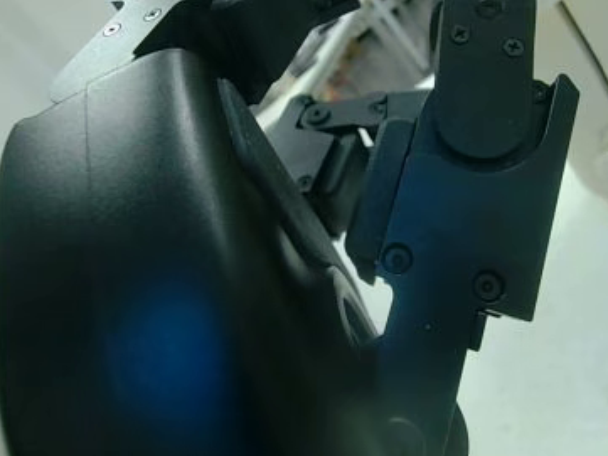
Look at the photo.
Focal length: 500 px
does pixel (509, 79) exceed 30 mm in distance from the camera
yep
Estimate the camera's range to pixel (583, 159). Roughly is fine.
192 mm
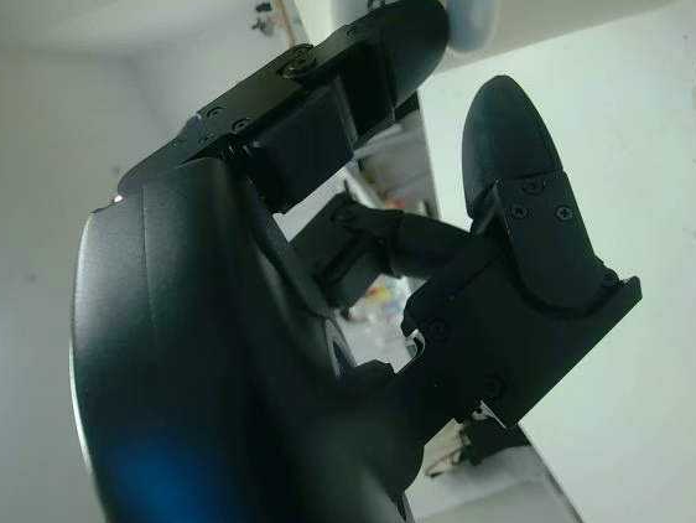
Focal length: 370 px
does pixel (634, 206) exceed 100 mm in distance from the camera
yep
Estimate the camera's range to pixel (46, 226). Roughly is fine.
2578 mm
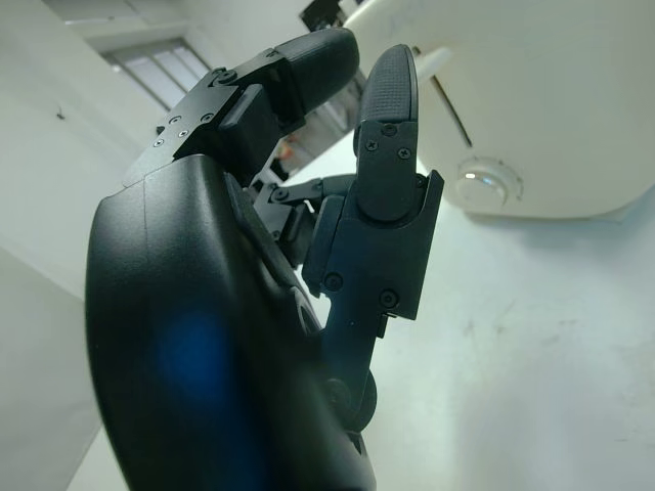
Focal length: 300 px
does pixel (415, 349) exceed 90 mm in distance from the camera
yep
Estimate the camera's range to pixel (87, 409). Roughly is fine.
1438 mm
